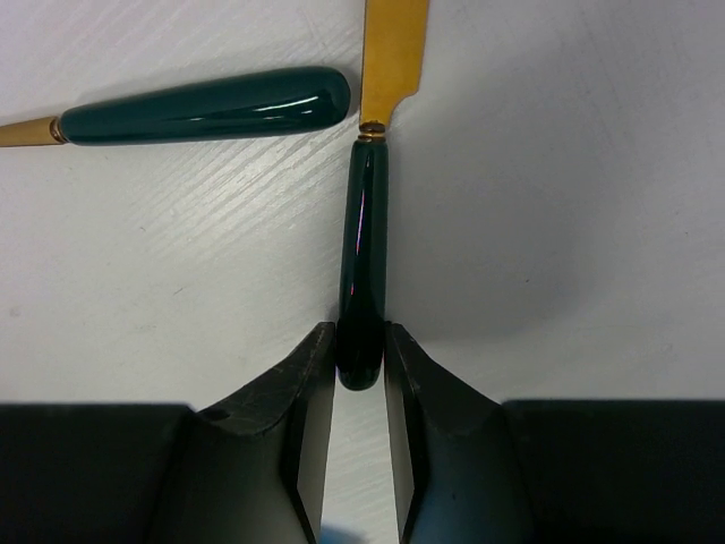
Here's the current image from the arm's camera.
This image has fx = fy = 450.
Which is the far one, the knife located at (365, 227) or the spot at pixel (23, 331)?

The spot at pixel (23, 331)

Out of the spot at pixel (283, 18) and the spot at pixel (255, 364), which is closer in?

The spot at pixel (283, 18)

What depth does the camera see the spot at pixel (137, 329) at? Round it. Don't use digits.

Sixteen centimetres

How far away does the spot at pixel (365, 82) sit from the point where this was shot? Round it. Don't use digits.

Twelve centimetres

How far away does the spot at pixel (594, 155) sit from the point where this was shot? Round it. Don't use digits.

Twelve centimetres

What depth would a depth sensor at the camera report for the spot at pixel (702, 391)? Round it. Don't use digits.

Fifteen centimetres

